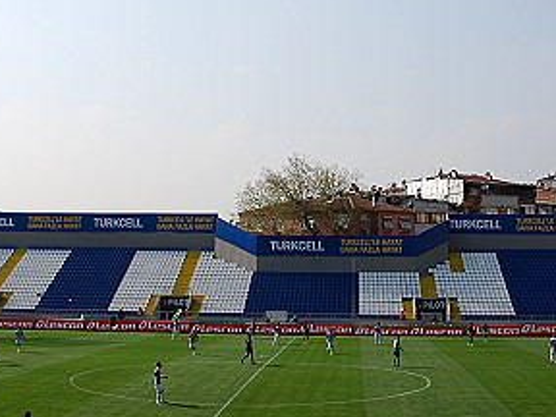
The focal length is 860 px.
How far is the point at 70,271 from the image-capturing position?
79.2m

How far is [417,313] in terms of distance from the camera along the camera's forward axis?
6960 centimetres

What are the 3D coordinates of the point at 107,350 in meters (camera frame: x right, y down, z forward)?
(-9.72, 8.08, 49.32)

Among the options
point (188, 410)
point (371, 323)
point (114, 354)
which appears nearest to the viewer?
point (188, 410)

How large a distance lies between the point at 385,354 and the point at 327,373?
993cm

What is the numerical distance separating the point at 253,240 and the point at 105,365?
3721 centimetres

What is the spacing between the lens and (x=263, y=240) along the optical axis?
77831mm

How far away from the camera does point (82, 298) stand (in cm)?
7384

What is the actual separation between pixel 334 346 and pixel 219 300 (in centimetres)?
2119

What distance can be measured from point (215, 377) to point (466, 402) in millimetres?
11625

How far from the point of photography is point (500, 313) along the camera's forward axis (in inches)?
2680

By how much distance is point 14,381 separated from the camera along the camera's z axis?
118 ft

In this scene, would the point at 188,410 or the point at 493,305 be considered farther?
the point at 493,305

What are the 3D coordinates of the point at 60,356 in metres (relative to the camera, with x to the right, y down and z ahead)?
(-11.45, 7.79, 45.71)

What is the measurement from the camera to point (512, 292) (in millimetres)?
71499

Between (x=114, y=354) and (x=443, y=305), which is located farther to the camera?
(x=443, y=305)

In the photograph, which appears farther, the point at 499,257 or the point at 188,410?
the point at 499,257

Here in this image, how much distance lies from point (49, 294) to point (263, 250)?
1908cm

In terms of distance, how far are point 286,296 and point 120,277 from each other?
1568 centimetres

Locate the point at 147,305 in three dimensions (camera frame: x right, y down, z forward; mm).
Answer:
(-10833, 8114, 72012)

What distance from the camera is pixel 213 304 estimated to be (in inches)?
2822

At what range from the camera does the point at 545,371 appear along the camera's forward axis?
1579 inches

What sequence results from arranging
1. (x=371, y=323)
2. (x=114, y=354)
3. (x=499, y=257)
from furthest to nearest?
(x=499, y=257) → (x=371, y=323) → (x=114, y=354)
